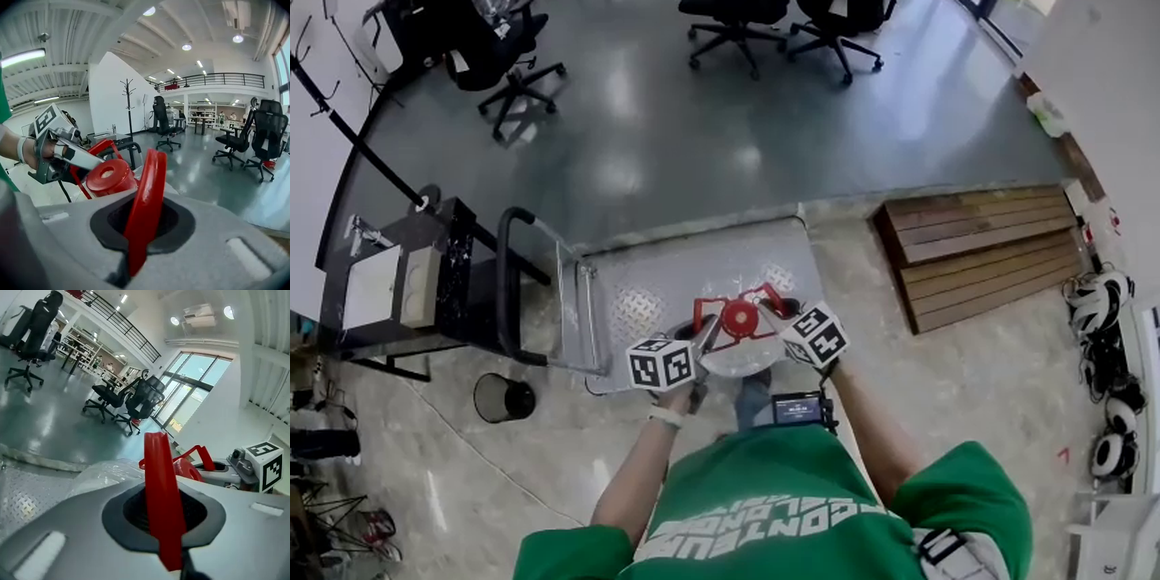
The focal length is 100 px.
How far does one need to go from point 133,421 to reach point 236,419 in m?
3.001

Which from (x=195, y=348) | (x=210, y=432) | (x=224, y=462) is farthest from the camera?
(x=195, y=348)

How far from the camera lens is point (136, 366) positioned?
19.578ft

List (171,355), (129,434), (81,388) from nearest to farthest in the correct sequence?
(129,434)
(81,388)
(171,355)

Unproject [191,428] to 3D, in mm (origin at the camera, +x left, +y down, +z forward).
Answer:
(-1588, -207, 3213)

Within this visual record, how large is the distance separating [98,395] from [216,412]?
11.951ft

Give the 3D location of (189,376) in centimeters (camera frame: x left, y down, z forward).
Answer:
(-212.0, -287.3, 406.6)

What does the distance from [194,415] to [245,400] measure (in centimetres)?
172.7

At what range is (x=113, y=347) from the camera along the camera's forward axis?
15.384 ft

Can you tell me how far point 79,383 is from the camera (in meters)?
2.415

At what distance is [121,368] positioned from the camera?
19.763 ft

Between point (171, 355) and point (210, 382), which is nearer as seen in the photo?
point (210, 382)

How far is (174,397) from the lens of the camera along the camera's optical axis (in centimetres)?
446.6

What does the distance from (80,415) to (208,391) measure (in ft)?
13.850

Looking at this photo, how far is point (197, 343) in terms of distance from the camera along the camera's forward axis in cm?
357.1

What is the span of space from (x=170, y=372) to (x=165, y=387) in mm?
4541

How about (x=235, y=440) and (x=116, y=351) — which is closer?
(x=235, y=440)

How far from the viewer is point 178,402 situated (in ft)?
13.924

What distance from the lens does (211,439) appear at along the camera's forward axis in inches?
104.17

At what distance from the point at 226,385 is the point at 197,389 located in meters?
1.331

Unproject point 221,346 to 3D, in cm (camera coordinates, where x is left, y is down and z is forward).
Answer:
(-327.2, -398.9, 268.0)

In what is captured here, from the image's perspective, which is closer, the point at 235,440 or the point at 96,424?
the point at 96,424

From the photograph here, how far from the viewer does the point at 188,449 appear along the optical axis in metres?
3.144
